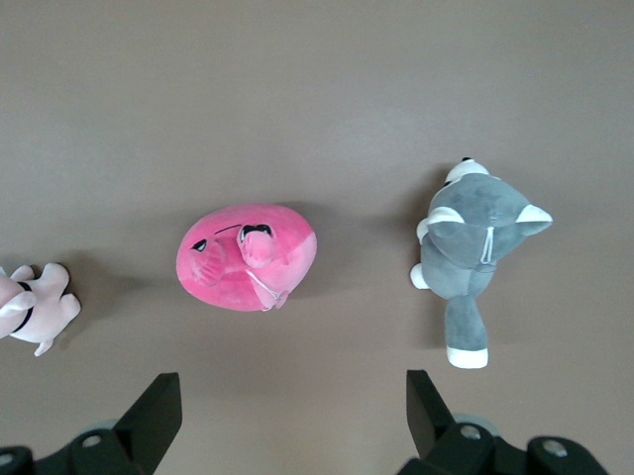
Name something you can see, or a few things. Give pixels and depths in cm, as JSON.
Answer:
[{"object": "pink toy", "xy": [248, 257], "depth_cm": 41.4}]

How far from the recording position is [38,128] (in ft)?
1.90

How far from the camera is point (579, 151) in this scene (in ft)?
1.82

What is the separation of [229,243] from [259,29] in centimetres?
32.1

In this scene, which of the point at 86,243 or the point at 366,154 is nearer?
the point at 366,154

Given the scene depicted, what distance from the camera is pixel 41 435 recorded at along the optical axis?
2.207 ft

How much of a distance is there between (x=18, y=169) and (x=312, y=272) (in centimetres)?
48.4

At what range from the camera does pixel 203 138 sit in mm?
572

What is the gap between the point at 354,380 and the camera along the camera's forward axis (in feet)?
2.08

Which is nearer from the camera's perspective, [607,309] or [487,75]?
[487,75]

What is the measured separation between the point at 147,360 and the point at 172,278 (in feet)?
0.51

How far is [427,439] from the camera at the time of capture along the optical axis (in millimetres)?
121

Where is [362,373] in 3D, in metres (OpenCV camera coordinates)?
(0.070, 0.222, 0.632)

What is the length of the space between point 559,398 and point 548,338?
108 millimetres

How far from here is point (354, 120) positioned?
0.56 meters

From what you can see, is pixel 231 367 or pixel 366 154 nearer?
pixel 366 154

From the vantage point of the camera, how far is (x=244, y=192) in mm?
585

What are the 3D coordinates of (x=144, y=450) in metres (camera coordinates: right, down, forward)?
(-0.055, 0.066, 0.118)
